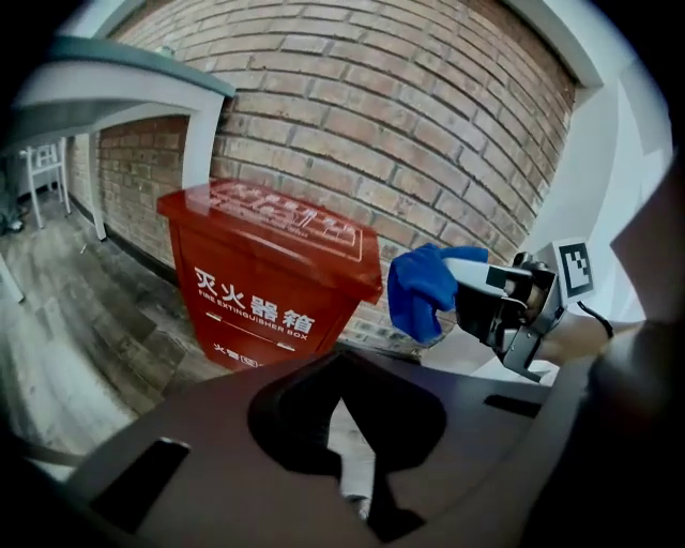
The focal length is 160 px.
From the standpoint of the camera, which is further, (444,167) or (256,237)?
(444,167)

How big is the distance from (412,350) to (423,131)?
777 mm

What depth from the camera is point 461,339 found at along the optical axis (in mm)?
509

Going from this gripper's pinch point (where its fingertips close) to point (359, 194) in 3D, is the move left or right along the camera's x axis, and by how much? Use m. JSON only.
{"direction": "right", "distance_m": 0.030}

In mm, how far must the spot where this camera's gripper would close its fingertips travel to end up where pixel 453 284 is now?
118

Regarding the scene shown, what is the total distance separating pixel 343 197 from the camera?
14.31 inches

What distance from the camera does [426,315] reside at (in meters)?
0.160

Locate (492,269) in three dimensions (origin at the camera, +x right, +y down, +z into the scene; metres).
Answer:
(0.152, -0.004, 0.130)

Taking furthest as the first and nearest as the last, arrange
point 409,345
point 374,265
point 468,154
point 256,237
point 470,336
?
point 409,345 → point 470,336 → point 468,154 → point 374,265 → point 256,237

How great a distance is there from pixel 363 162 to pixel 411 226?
194 mm

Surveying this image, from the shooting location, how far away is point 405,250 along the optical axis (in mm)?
421

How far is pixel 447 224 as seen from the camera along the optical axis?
0.371m

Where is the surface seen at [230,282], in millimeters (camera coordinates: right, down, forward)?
(-173, 14, 221)

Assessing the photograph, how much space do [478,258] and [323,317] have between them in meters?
0.223

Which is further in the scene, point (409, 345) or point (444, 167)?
point (409, 345)

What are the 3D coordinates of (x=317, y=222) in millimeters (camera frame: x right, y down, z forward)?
(-43, -87, 268)

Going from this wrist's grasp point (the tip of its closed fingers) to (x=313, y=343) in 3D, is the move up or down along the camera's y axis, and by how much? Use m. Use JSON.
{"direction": "down", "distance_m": 0.077}

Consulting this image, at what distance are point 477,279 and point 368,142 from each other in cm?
34.0

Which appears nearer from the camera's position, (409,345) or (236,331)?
(236,331)

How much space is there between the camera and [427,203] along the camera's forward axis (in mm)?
352

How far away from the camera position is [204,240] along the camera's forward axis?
187 millimetres

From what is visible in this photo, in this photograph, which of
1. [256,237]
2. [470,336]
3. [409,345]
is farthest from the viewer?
[409,345]

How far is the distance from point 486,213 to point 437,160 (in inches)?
8.08

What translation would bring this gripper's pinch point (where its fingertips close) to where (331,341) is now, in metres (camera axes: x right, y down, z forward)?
(-0.028, 0.071, 0.168)

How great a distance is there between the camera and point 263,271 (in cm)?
20.2

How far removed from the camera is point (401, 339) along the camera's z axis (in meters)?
0.614

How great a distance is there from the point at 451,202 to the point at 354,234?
0.279 metres
